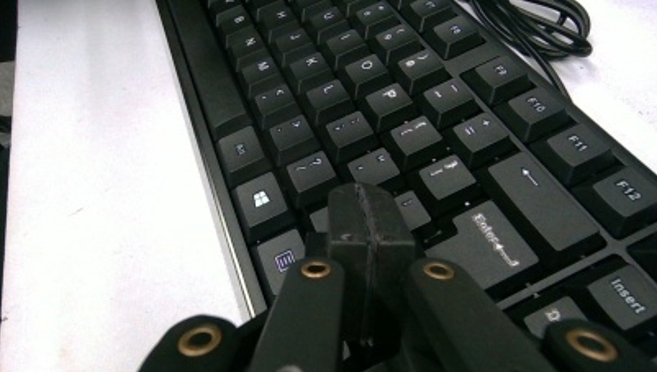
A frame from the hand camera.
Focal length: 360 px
Seen from the camera, the spot at pixel 30,181 lies at a depth of 16.2 centimetres.
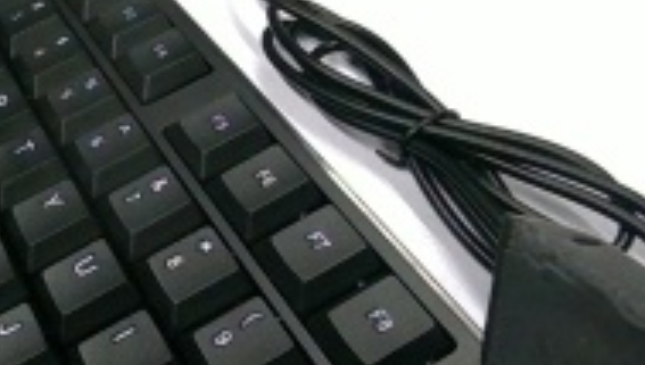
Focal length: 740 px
Seen from the camera, the spot at pixel 482,86 lies at a depth of 19.8 centimetres.
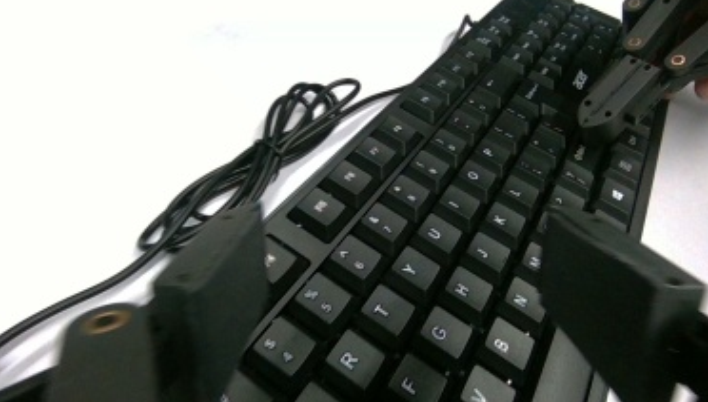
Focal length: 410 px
Seen from the camera, the spot at pixel 48,130 lies at a depth of 19.1 centimetres.
